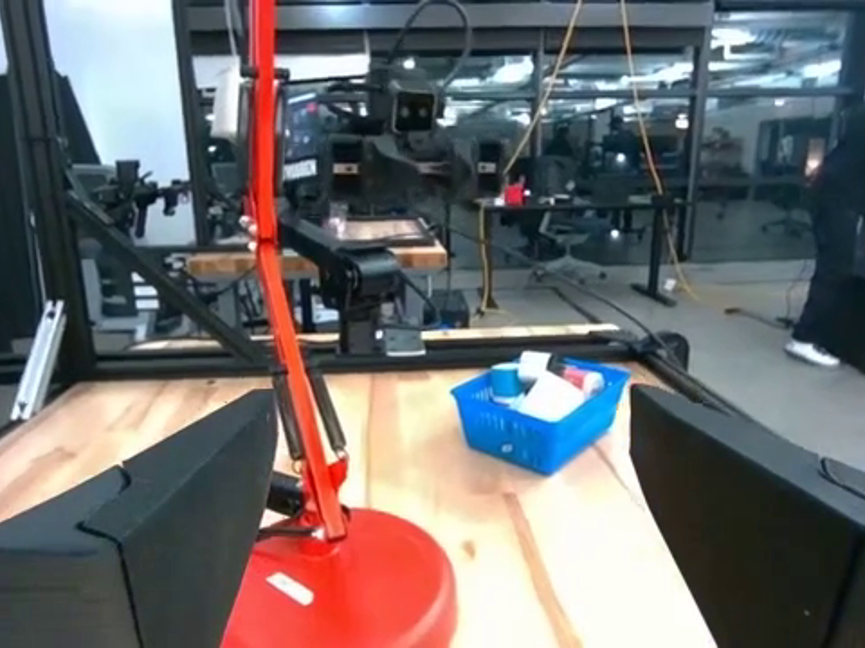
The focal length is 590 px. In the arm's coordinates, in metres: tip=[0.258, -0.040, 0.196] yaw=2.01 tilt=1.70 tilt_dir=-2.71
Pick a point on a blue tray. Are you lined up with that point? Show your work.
Blue tray: at (539, 413)
Going straight down, the gripper lands: below the picture
Gap right in the picture ≈ 0.094 m
Gap up in the picture ≈ 0.368 m
Picture right, in the arm's axes = (cos(yaw), sin(yaw)) = (cos(2.01), sin(2.01)) = (-0.425, 0.905)
Picture up, in the arm's axes = (-sin(yaw), cos(yaw)) = (-0.905, -0.425)
Move = gap right × picture right + gap up × picture up = 0.094 × (-0.425, 0.905) + 0.368 × (-0.905, -0.425) = (-0.373, -0.071) m
New position = tip + move = (0.258, -0.040) + (-0.373, -0.071) = (-0.115, -0.111) m
Length of the move = √((-0.373)² + (-0.071)²) = 0.380 m
Lined up (within 0.02 m)? 0.380 ≥ 0.02, so no
